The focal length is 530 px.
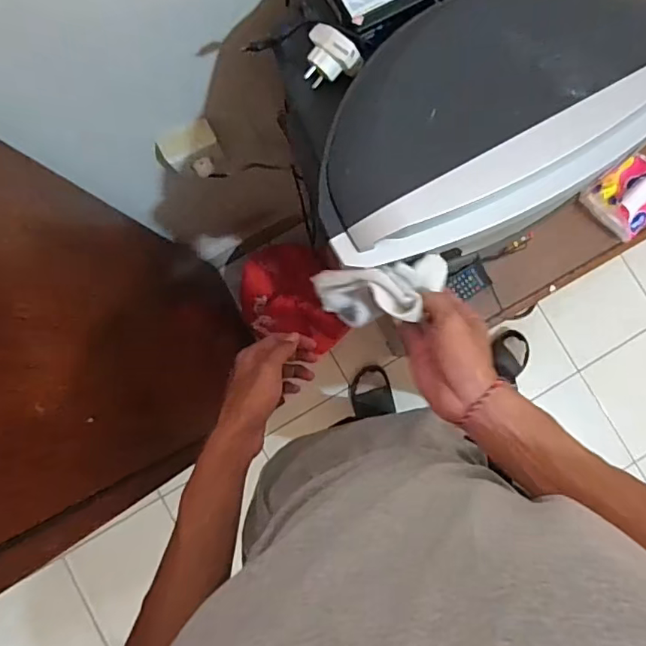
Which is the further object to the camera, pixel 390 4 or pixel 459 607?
pixel 390 4

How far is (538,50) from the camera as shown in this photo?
483 mm

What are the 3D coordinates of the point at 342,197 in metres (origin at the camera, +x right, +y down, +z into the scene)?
(0.022, -0.124, 0.505)

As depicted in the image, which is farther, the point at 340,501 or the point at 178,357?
the point at 178,357

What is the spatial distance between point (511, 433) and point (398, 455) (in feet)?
0.373

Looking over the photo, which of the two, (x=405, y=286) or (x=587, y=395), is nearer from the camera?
(x=405, y=286)

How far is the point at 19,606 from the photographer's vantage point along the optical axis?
1.446 meters

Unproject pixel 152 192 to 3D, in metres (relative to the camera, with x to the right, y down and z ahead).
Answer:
(-0.323, -0.259, 1.052)

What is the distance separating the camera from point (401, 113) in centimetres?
51.6

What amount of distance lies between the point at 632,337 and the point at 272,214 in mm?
1107

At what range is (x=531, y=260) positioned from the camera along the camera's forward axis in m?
0.794

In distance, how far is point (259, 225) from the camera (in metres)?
1.230

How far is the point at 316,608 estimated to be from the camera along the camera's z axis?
10.93 inches

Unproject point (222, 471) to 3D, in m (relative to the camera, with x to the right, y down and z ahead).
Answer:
(-0.089, 0.136, 0.516)

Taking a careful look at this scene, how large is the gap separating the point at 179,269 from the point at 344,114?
91.0cm

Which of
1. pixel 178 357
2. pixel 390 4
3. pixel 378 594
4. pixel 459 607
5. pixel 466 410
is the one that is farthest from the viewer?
pixel 178 357

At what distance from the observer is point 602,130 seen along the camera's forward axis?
1.561 ft

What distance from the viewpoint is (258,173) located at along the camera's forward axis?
1.101 m

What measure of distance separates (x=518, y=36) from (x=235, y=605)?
1.744 feet

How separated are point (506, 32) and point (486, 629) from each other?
0.507m

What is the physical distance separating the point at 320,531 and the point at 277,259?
105.0cm

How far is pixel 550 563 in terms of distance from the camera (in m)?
0.255

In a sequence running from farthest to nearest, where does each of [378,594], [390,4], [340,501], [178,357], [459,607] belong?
[178,357] → [390,4] → [340,501] → [378,594] → [459,607]
